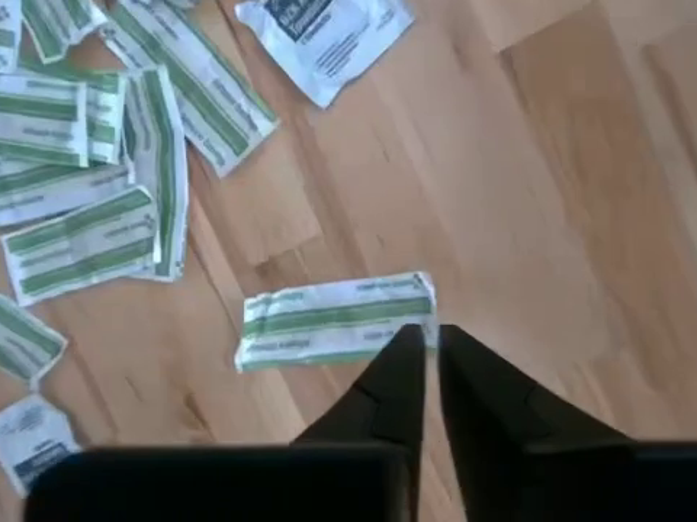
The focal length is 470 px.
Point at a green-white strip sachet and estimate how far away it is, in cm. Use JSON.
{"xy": [9, 115], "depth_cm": 20.5}
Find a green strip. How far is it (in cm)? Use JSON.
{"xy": [341, 316], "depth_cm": 19.1}
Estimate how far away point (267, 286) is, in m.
0.196
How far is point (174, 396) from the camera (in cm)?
21.0
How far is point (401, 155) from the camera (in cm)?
18.0
